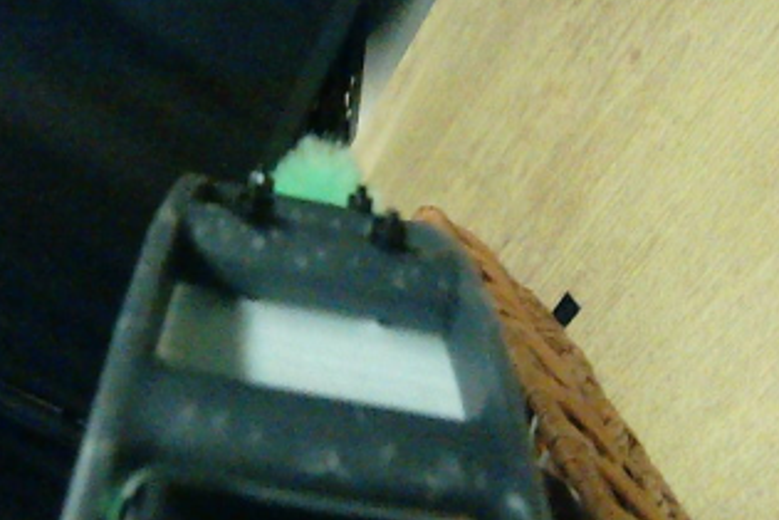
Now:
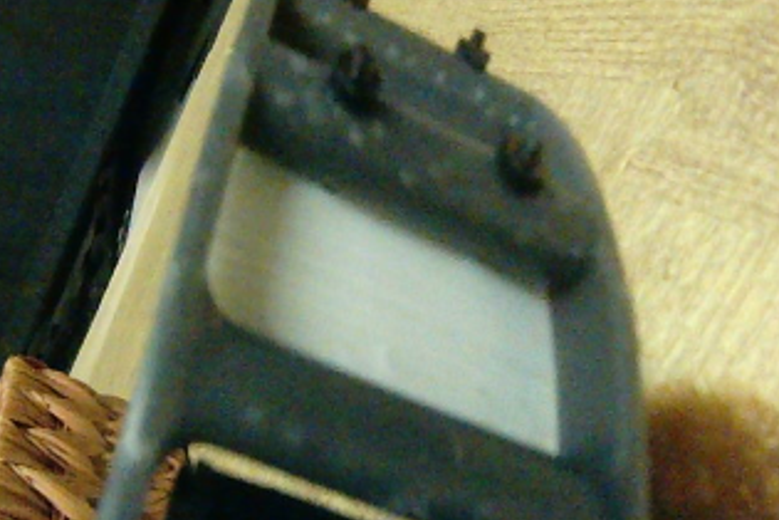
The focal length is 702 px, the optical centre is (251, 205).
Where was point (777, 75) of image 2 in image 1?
out of view
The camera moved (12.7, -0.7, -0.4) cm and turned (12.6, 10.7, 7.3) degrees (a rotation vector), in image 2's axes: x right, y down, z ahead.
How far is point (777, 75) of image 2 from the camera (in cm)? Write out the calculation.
Match in image 1: out of view, so can't triangulate
Estimated depth ≈ 12.3 cm
